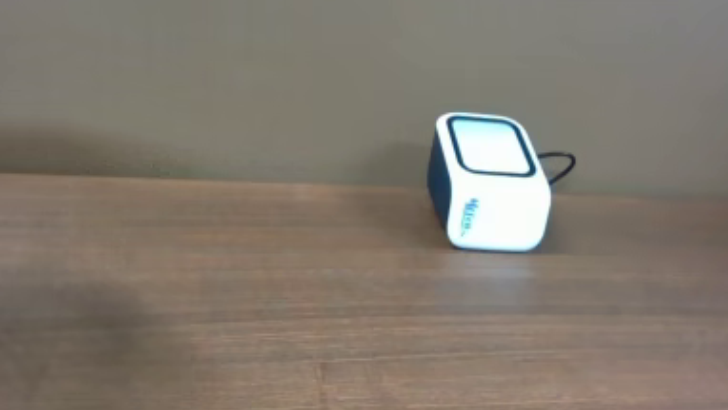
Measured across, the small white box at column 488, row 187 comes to 10.6 centimeters.
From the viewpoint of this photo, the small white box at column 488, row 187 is 52.1 centimeters away.
